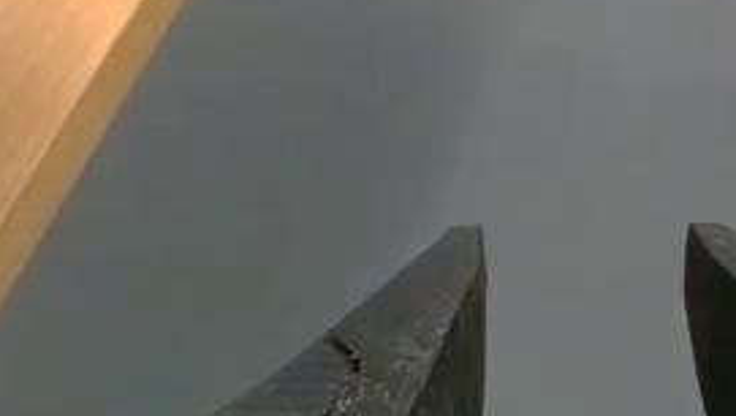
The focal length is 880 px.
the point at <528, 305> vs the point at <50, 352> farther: The point at <50, 352>.
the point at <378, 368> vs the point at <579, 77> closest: The point at <378, 368>.
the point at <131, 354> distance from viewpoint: 13.9 in.
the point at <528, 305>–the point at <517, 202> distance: 1.7 in.
